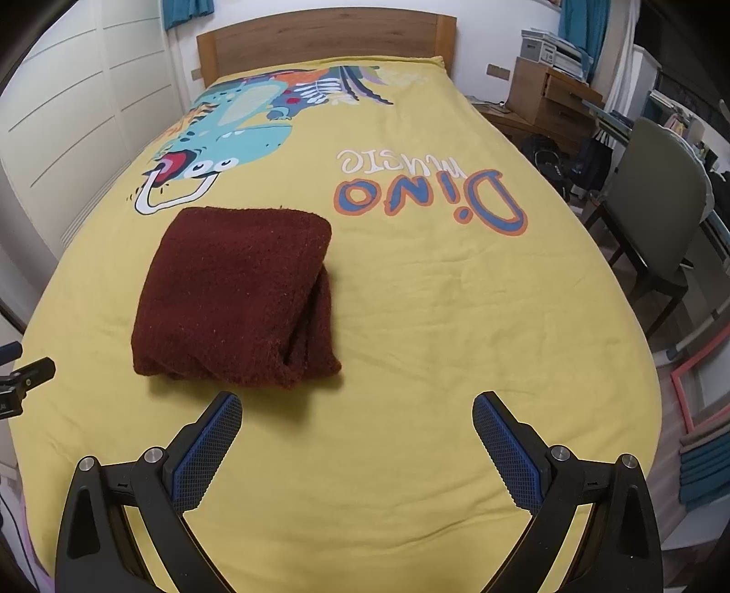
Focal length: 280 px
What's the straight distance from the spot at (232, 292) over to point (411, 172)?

0.428 meters.

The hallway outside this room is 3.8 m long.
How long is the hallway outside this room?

The hallway outside this room is 3.8 m long.

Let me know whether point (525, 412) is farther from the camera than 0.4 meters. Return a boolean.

False

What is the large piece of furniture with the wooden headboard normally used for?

It is normally used for sleeping or resting on.

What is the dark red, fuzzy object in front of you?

It is a folded piece of thick, fuzzy fabric, such as a blanket or towel.

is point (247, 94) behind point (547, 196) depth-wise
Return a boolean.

True

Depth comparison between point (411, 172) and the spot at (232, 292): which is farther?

Point (411, 172).

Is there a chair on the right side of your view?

Yes, there is.

